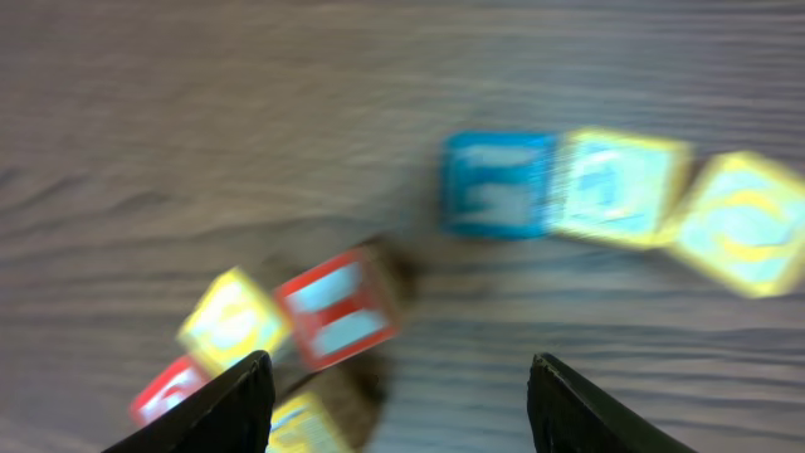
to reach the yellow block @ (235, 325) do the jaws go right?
Nope.
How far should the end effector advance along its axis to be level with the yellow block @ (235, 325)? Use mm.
Approximately 35 mm.
